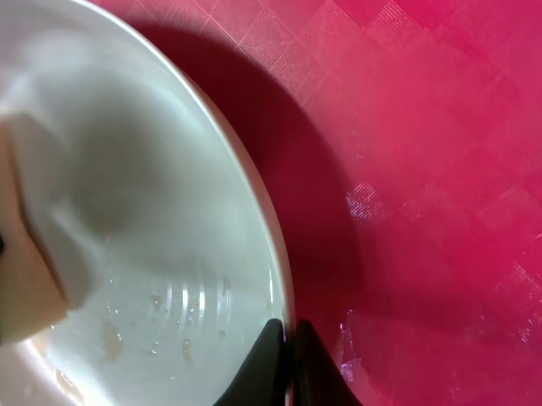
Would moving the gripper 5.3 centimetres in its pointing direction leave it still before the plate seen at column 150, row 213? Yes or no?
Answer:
no
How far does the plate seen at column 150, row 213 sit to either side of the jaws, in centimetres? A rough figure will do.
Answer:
left by 5
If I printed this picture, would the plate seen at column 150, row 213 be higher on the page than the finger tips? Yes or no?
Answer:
yes
